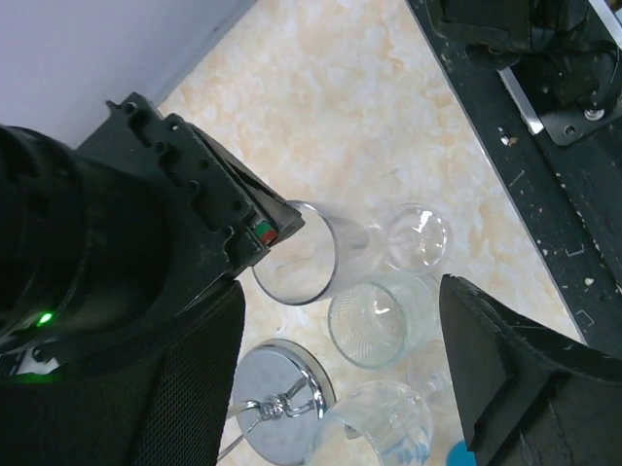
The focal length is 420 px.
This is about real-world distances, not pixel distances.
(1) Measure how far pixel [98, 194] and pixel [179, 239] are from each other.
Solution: 3.5 cm
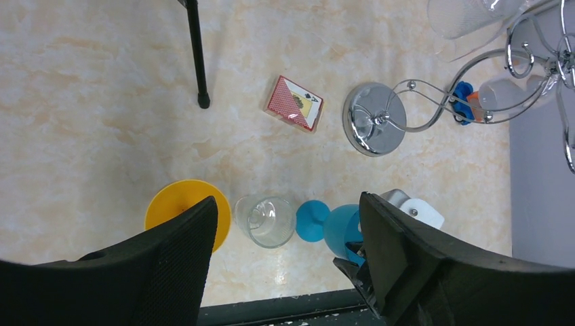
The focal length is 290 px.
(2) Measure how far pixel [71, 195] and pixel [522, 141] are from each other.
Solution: 100.2 cm
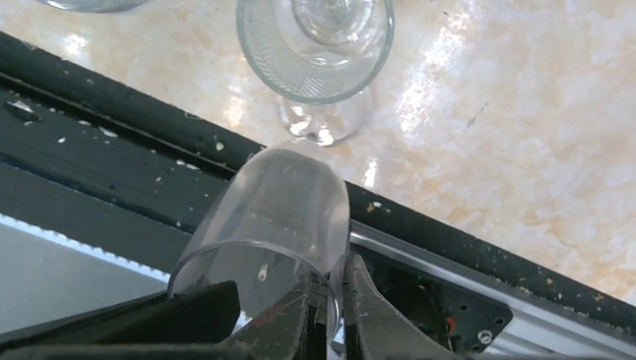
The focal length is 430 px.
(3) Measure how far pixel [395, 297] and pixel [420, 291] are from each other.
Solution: 2.4 cm
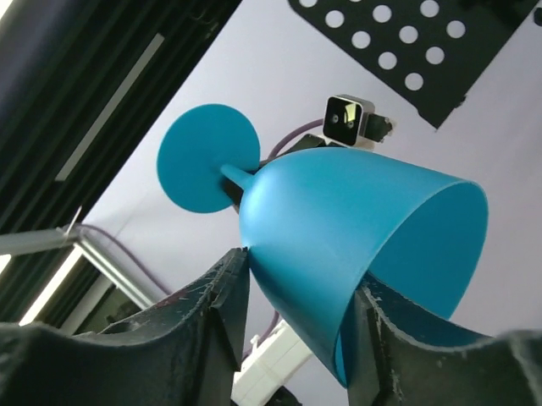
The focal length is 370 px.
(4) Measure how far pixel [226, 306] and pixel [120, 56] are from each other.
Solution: 244.5 cm
